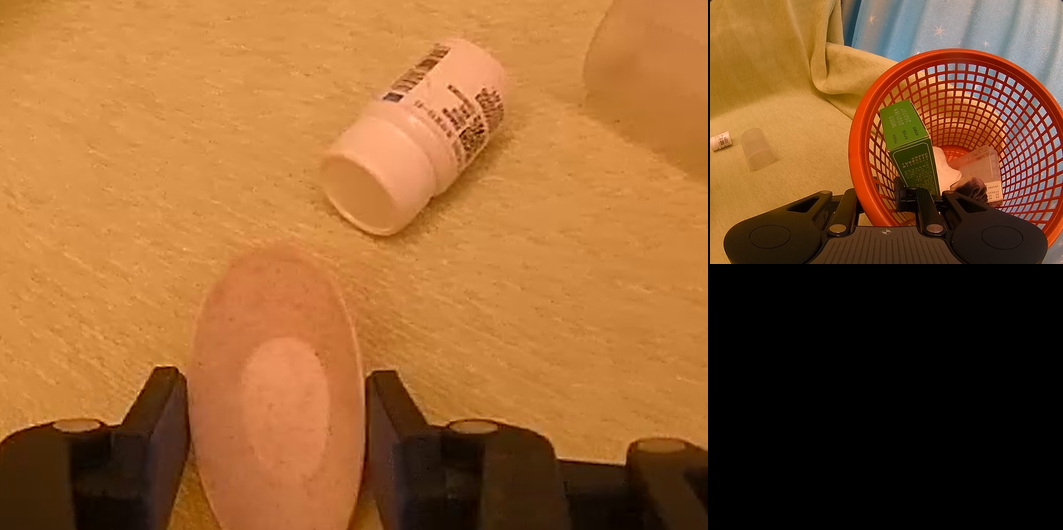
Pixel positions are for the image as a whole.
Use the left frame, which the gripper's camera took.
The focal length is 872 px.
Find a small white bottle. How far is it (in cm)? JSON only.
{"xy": [415, 135], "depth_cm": 19.0}
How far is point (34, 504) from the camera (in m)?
0.082
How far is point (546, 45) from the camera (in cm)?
24.1
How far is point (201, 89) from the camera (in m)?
0.242
